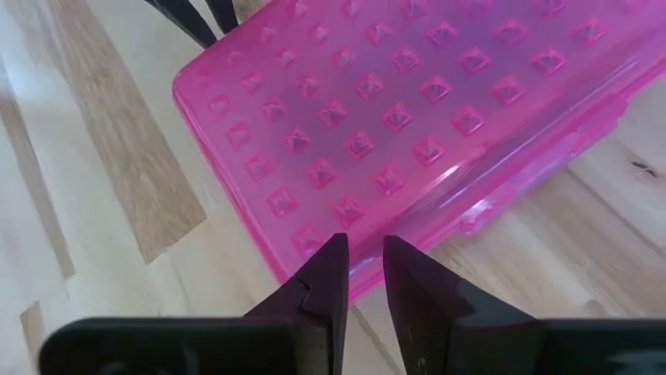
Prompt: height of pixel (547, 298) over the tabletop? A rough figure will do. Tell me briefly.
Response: Measured up from the tabletop, pixel (547, 298) is at 0 inches.

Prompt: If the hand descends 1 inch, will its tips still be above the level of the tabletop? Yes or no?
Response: yes

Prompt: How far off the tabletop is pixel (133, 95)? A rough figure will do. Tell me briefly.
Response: Pixel (133, 95) is 0 inches above the tabletop.

